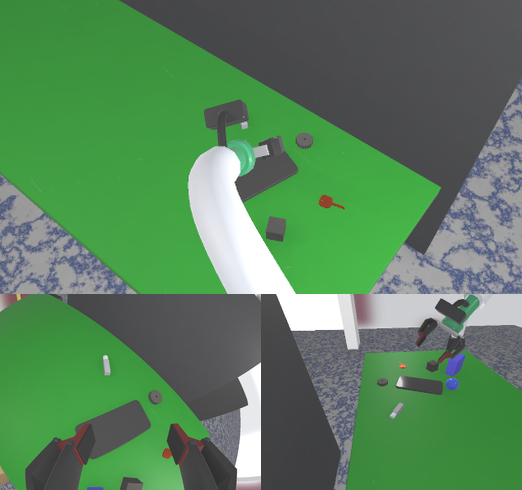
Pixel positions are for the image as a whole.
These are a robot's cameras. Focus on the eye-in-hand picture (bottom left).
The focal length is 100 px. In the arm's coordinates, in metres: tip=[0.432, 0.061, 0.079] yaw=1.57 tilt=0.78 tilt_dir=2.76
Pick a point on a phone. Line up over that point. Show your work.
Phone: at (117, 427)
Spot straight below the gripper: (112, 434)
Gap right in the image ~ 0.008 m
Gap up in the image ~ 0.014 m
Image right, in the arm's axes = (cos(yaw), sin(yaw)) = (cos(1.57), sin(1.57)) = (0.001, 1.000)
Image up, in the arm's axes = (-sin(yaw), cos(yaw)) = (-1.000, 0.001)
Move = gap right * image right + gap up * image up = 0.008 * (0.001, 1.000) + 0.014 * (-1.000, 0.001) = (-0.014, 0.008) m
Target = tip + move = (0.432, 0.061) + (-0.014, 0.008) = (0.418, 0.069) m
Length of the move = sqrt((-0.014)**2 + 0.008**2) = 0.016 m
Lined up before moving (within 0.02 m)? 0.016 < 0.02, so yes
